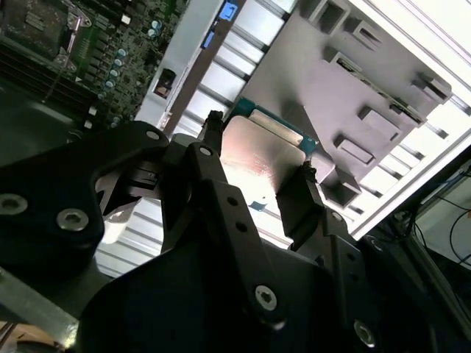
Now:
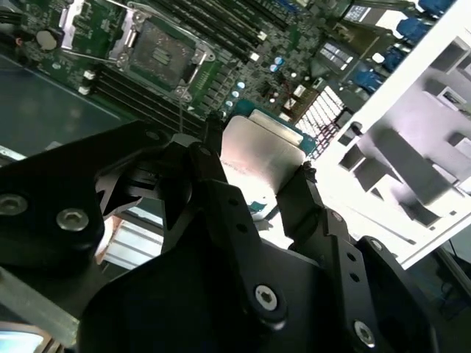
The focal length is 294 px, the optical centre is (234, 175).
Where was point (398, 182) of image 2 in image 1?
hidden
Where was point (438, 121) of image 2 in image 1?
[344, 93]
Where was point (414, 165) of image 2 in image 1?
hidden
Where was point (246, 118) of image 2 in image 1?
moved
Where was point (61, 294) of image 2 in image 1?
on the gripper
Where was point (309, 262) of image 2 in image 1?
on the gripper
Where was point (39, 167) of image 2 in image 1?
on the gripper
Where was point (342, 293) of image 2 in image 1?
on the gripper
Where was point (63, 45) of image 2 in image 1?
out of view
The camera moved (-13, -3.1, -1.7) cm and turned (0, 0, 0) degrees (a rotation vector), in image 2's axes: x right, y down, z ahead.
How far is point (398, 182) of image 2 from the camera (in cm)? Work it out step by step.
In image 1: hidden, so can't triangulate
Depth: about 42.8 cm
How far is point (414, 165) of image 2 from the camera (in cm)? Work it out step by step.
In image 1: hidden, so can't triangulate
Depth: about 32.1 cm
